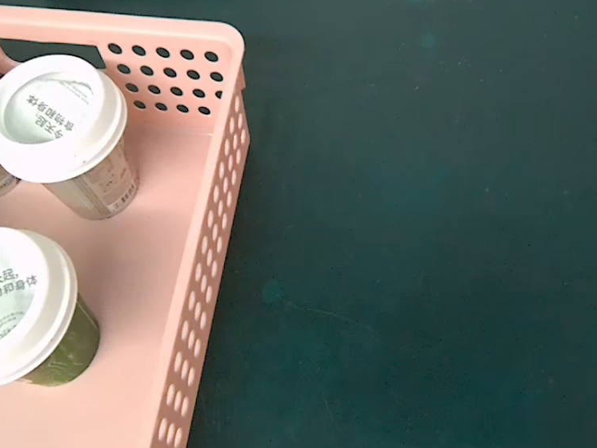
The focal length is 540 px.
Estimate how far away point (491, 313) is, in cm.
32.6
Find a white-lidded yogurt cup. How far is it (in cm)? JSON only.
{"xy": [56, 114], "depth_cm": 30.2}
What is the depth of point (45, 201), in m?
0.364
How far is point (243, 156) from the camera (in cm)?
36.2
